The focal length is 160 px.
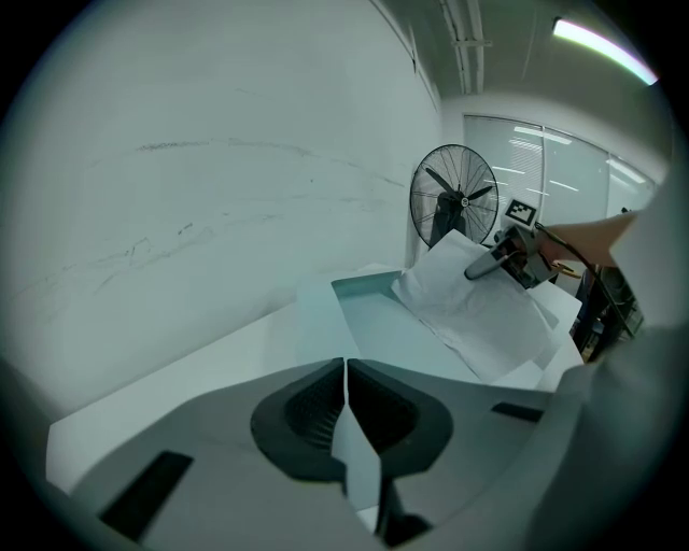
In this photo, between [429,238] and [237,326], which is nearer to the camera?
[237,326]

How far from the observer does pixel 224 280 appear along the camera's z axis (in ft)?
0.86

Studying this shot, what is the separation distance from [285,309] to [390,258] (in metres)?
0.71

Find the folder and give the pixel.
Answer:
[371, 324]

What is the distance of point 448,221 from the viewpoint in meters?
1.08

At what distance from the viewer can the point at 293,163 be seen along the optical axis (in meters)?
0.30

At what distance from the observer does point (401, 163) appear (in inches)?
28.37

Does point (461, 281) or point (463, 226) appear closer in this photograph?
point (461, 281)

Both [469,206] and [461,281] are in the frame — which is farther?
[469,206]

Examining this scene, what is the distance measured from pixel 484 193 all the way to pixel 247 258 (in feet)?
4.80

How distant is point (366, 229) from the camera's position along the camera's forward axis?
0.61 metres

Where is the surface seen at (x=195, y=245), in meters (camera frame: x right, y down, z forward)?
(-0.241, -0.049, 0.209)

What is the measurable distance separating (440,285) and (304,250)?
0.32 meters

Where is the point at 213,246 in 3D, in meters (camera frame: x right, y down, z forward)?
(-0.222, -0.050, 0.234)

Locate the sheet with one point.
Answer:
[484, 313]

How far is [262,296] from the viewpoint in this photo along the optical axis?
1.096 feet

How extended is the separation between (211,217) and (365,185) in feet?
1.60

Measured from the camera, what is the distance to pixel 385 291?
0.35 metres

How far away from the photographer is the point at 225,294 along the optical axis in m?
0.27
